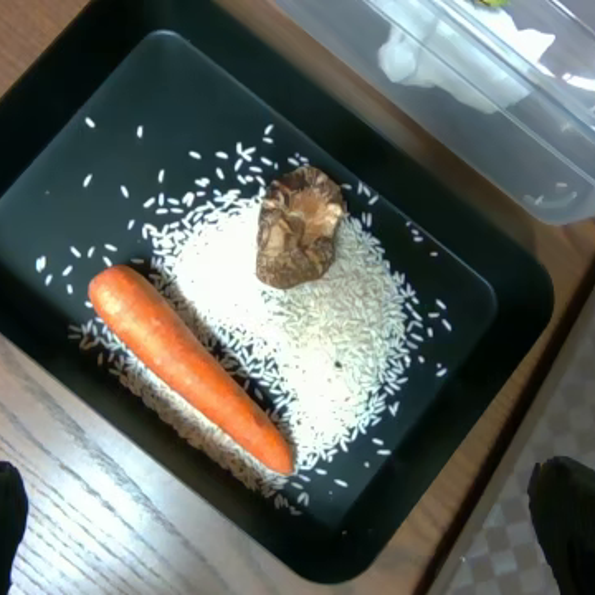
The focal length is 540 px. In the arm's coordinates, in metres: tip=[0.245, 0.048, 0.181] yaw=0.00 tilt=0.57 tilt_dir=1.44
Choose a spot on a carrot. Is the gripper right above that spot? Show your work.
Carrot: pixel (134, 311)
Going straight down, the gripper lands at: (249, 403)
Offset right in the image ~ -0.055 m
Offset up in the image ~ 0.044 m
Image right, in the arm's axes = (cos(yaw), sin(yaw)) = (cos(0.00), sin(0.00)) = (1.000, 0.000)
Image up, in the arm's axes = (-sin(yaw), cos(yaw)) = (0.000, 1.000)
Move = offset right * image right + offset up * image up = -0.055 * (1.000, 0.000) + 0.044 * (0.000, 1.000) = (-0.055, 0.044) m
Target = tip + move = (0.245, 0.048) + (-0.055, 0.044) = (0.190, 0.092) m
Distance to move = sqrt((-0.055)**2 + 0.044**2) = 0.070 m
Lined up (within 0.02 m)? 0.070 >= 0.02, so no
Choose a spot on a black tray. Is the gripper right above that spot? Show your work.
Black tray: pixel (2, 209)
Going straight down, the gripper lands at: (249, 403)
Offset right in the image ~ -0.132 m
Offset up in the image ~ 0.100 m
Image right, in the arm's axes = (cos(yaw), sin(yaw)) = (cos(0.00), sin(0.00)) = (1.000, 0.000)
Image up, in the arm's axes = (-sin(yaw), cos(yaw)) = (0.000, 1.000)
Move = offset right * image right + offset up * image up = -0.132 * (1.000, 0.000) + 0.100 * (0.000, 1.000) = (-0.132, 0.100) m
Target = tip + move = (0.245, 0.048) + (-0.132, 0.100) = (0.113, 0.148) m
Distance to move = sqrt((-0.132)**2 + 0.100**2) = 0.166 m
Lined up (within 0.02 m)? 0.166 >= 0.02, so no
